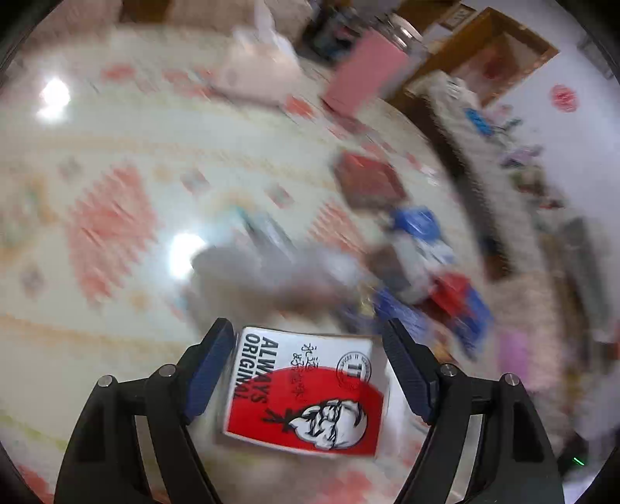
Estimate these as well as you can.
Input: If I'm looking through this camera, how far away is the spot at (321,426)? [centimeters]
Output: 8.7
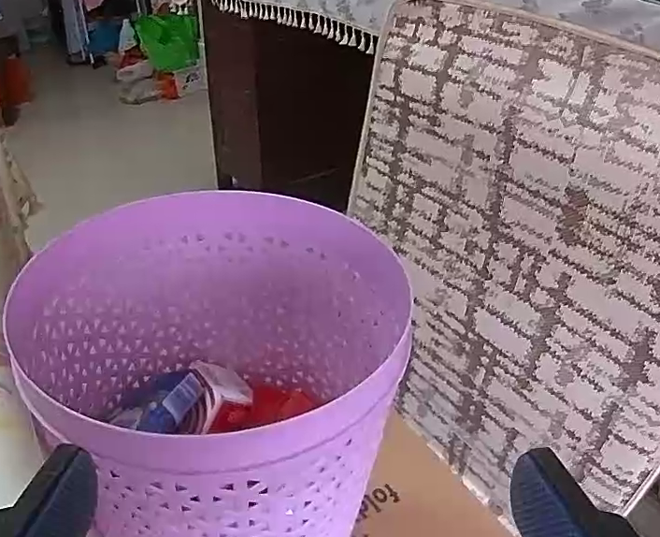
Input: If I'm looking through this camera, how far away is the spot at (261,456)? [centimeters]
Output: 20.7
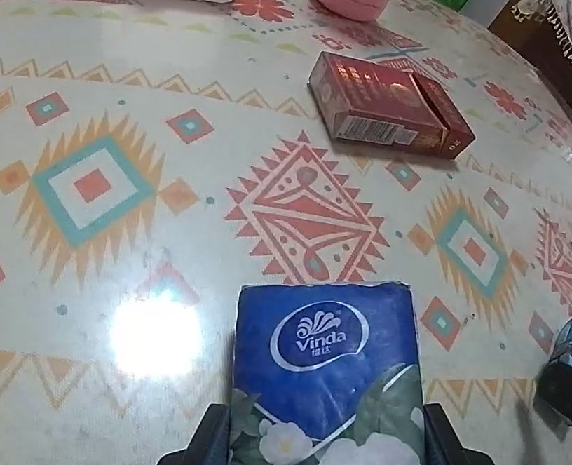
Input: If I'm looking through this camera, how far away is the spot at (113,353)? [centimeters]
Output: 12.5
